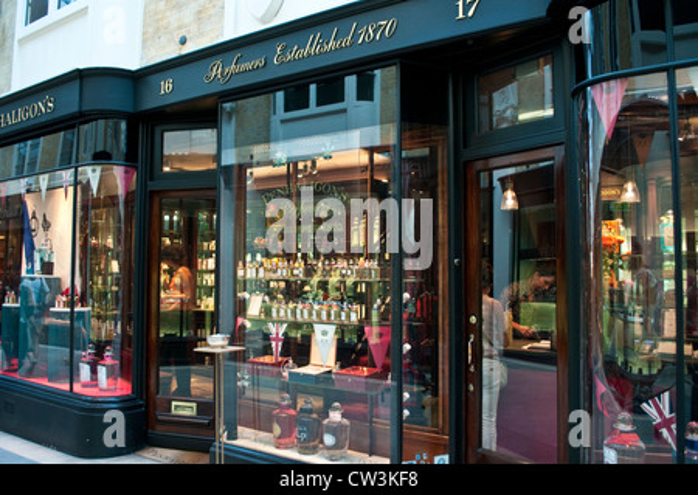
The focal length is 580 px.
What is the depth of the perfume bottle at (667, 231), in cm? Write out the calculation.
Edge pixels: (666, 211), (667, 252)
Physical span: about 25.9 cm
Span in the image = sqrt((667 - 666)^2 + (252 - 211)^2) = 41 px
Depth = focal length * physical span / span in the image = 580 * 25.9 / 41 = 366.4 cm
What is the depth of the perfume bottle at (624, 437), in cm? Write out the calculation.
Edge pixels: (624, 411), (624, 463)
Physical span: about 32.9 cm
Span in the image = 463 - 411 = 52 px
Depth = focal length * physical span / span in the image = 580 * 32.9 / 52 = 367.0 cm
